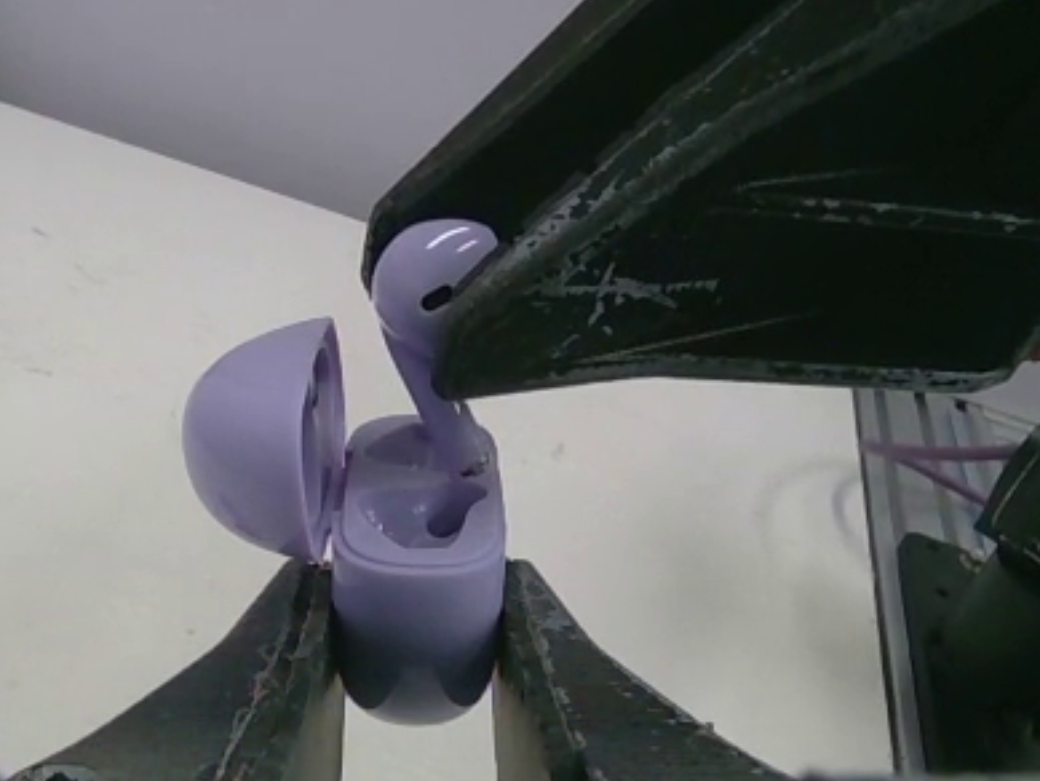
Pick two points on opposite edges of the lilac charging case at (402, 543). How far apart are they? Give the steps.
Actual size ≈ 4.7 cm
Edges: (249, 343), (493, 662)
Size in the image = √((493 - 249)² + (662 - 343)²) = 402 px
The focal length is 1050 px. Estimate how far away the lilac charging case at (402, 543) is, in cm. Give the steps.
Depth = focal length · actual size / size in the image = 1050 · 4.7 / 402 = 12.3 cm
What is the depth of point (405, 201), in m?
0.12
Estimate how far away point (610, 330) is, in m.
0.12
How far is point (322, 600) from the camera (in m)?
0.12
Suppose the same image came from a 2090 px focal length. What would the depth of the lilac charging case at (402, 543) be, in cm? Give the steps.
Depth = focal length · actual size / size in the image = 2090 · 4.7 / 402 = 24.4 cm
